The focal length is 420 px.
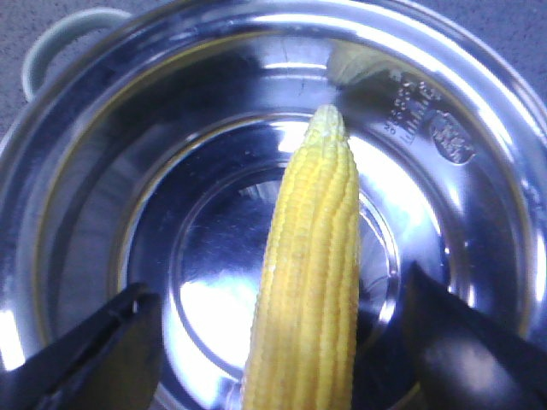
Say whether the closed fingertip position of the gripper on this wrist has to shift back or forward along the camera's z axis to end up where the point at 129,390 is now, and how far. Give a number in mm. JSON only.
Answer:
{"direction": "back", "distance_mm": 20}

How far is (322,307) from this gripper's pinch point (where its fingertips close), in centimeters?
3.5

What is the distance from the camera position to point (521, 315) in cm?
16.7

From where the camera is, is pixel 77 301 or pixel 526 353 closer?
pixel 526 353

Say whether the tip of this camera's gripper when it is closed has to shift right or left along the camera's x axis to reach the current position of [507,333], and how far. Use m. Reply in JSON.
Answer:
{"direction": "right", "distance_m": 0.043}

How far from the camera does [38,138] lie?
0.592 feet

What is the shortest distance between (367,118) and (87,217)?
15.2cm

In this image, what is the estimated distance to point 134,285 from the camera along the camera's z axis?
108 millimetres

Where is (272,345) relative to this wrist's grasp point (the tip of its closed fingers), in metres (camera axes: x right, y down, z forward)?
(-0.002, 0.019, 0.025)

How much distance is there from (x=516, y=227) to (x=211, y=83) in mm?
156

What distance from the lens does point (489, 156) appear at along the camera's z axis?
190mm

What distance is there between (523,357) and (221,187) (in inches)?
7.95

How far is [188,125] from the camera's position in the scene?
0.769ft

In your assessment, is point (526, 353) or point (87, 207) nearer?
point (526, 353)

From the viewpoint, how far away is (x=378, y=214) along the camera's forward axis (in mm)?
253

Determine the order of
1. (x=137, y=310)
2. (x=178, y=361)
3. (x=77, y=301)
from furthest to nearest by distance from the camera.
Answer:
(x=178, y=361), (x=77, y=301), (x=137, y=310)

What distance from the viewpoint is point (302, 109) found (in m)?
0.236

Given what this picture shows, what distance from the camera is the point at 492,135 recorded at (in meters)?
0.186

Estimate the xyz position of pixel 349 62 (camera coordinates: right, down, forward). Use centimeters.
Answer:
(3.8, -6.3, 20.2)

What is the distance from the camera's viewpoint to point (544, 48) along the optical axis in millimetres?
332

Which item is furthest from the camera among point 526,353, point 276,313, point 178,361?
point 178,361

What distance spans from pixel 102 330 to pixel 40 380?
0.018 meters

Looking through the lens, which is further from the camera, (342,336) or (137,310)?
(342,336)

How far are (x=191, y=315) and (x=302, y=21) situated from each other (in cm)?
16.5

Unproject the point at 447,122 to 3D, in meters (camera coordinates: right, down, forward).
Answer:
(0.084, -0.035, 0.202)

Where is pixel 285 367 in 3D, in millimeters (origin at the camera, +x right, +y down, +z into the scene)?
(5, 56, 137)

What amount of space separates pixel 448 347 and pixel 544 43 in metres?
0.338
